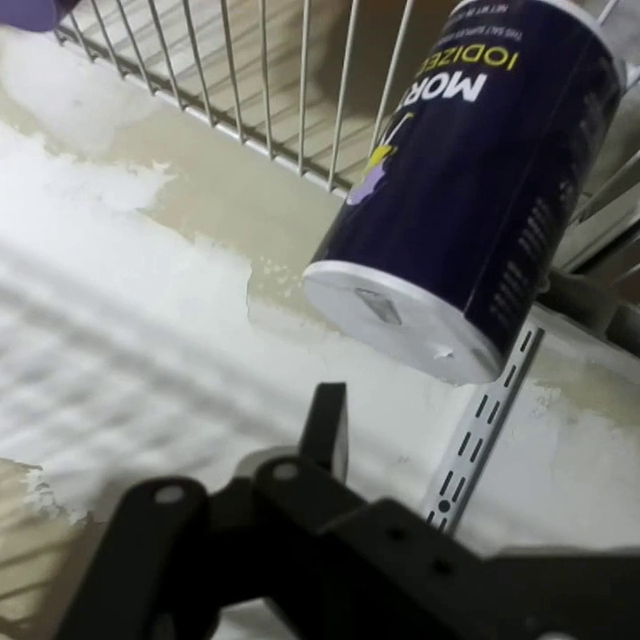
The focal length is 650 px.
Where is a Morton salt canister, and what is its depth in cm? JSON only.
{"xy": [423, 274], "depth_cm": 21.2}
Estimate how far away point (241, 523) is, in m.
0.111
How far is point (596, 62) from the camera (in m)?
0.251
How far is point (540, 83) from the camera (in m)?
0.239
